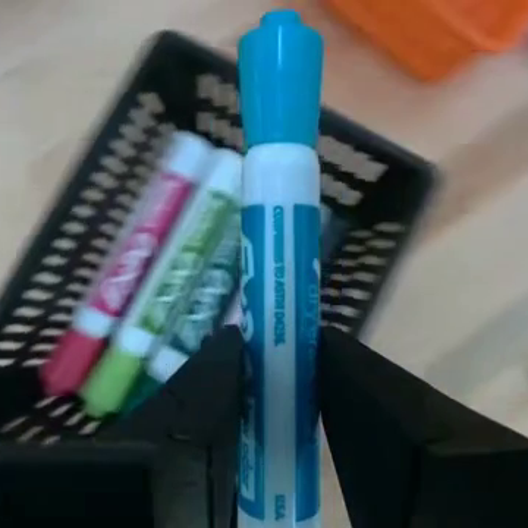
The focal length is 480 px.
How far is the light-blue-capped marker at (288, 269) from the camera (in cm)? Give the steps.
Real size ≈ 1.6 cm
Opposite edges: (242, 269), (318, 269)
Size in pixels = 318 - 242 = 76 px
Distance from the camera = focal length · real size / size in pixels = 480 · 1.6 / 76 = 10.1 cm
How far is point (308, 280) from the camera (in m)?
0.097
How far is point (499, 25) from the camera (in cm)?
17.3
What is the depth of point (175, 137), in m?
0.200
